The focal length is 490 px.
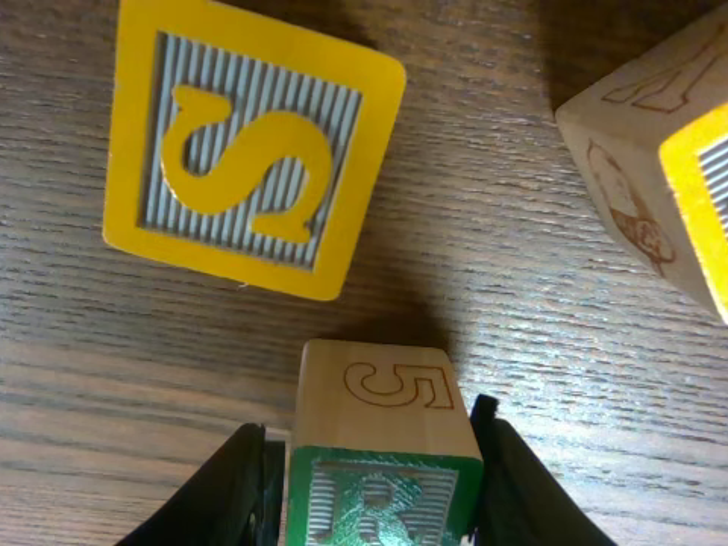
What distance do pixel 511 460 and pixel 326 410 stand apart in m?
0.030

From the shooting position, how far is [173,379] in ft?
0.349

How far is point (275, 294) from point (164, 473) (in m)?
0.058

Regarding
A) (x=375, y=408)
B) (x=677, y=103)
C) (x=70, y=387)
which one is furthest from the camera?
(x=70, y=387)

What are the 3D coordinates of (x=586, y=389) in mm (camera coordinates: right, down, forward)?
(50, 26, 112)

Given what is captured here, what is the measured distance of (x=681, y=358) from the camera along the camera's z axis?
110 millimetres

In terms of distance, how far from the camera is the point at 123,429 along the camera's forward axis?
112 mm

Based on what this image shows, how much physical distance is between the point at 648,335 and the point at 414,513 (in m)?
0.070

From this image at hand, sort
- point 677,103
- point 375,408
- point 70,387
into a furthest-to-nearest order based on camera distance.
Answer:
point 70,387 > point 375,408 > point 677,103

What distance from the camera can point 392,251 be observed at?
0.096 metres

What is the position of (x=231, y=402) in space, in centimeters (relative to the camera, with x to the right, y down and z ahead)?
(-3.0, 2.9, 11.0)

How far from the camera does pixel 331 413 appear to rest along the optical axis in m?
0.081

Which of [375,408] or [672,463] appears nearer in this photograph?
[375,408]

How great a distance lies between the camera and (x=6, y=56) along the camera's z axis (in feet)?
0.256

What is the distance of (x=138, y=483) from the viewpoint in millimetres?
119

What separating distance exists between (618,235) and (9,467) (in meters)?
0.144

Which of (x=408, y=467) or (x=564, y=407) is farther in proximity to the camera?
(x=564, y=407)

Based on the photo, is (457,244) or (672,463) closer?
(457,244)

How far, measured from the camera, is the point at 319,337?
10.3 centimetres

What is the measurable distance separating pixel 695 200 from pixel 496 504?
1.91 inches

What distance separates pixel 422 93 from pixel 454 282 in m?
0.037

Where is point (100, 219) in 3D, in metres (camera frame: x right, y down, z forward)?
(-0.050, -0.010, 0.090)

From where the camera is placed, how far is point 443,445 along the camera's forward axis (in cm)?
7.6
